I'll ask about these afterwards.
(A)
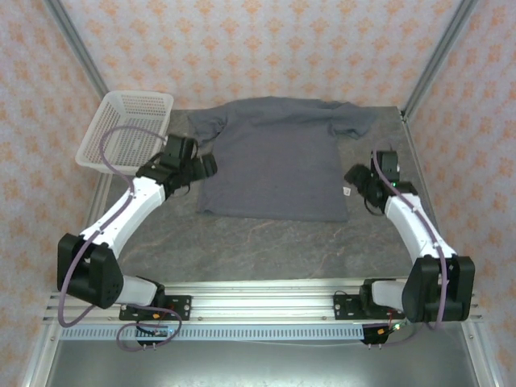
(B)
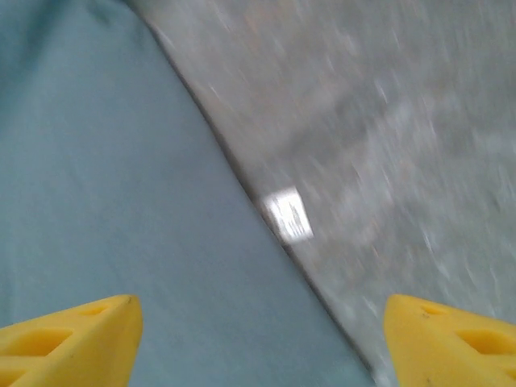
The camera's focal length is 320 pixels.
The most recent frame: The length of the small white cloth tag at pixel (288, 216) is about 1.5 in.
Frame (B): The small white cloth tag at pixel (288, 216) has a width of 1.0 in.
